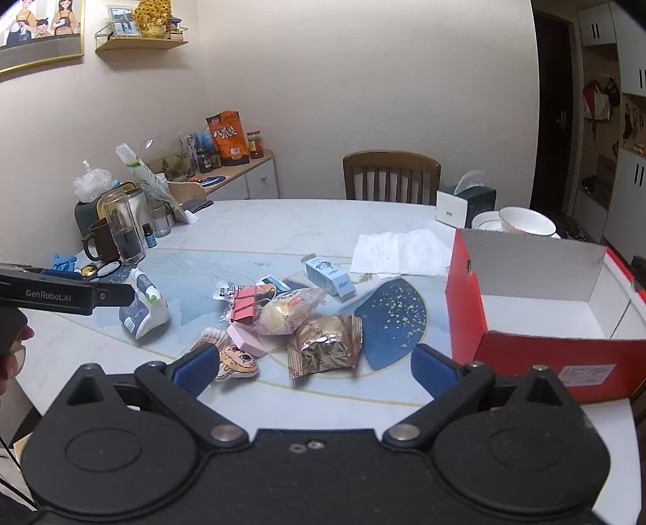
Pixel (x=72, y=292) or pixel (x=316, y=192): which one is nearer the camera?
Pixel (x=72, y=292), it seems.
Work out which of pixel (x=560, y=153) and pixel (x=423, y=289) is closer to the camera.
I'd say pixel (x=423, y=289).
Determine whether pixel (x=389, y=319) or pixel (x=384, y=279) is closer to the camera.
pixel (x=389, y=319)
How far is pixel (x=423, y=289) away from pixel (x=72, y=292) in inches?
17.5 inches
